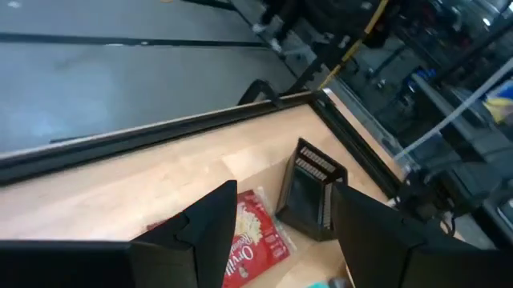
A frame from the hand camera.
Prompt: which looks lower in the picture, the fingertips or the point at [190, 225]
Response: the point at [190, 225]

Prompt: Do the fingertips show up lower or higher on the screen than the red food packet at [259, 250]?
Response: higher

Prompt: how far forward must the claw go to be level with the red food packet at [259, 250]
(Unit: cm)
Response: approximately 17 centimetres

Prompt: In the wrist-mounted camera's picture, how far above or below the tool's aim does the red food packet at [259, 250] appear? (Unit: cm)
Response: down 19 centimetres

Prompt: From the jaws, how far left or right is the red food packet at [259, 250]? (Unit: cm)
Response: left 1 centimetre

